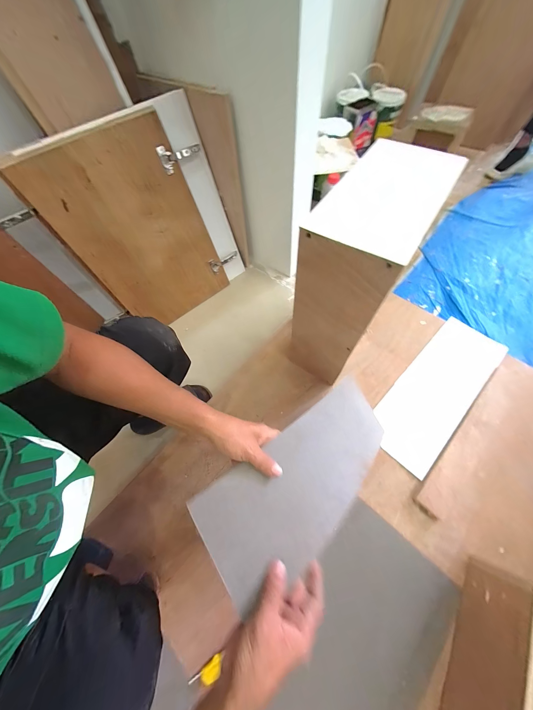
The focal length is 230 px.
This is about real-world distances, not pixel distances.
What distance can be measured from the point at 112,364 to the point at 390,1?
1982 millimetres

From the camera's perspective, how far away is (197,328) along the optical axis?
3.010 feet

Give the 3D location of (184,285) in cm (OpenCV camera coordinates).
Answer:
(-31.6, -26.9, 89.1)

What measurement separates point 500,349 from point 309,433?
680mm

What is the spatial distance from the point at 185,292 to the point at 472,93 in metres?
1.72

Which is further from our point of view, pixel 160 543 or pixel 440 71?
pixel 440 71

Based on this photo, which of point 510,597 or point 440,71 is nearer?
point 510,597

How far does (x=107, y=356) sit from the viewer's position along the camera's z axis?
30.6 cm

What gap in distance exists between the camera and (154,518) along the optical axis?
0.55 metres

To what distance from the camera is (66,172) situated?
537mm

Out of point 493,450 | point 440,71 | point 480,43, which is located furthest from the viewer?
point 440,71

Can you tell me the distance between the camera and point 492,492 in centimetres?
53.8

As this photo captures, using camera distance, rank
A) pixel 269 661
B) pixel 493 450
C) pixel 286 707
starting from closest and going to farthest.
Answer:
pixel 269 661, pixel 286 707, pixel 493 450

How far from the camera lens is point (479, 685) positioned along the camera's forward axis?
38.0 centimetres

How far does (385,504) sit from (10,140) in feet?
4.08

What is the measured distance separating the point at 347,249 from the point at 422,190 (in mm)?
219

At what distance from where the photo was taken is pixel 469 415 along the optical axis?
595 millimetres

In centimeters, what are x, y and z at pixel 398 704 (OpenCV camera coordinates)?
(23.7, 62.5, 41.4)

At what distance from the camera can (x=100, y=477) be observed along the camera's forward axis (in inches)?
27.62

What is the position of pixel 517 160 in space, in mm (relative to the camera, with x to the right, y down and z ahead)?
(1165, -901, 1074)

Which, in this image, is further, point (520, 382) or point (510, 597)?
point (520, 382)

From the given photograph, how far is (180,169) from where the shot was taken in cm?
69.5

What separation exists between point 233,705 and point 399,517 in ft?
1.51
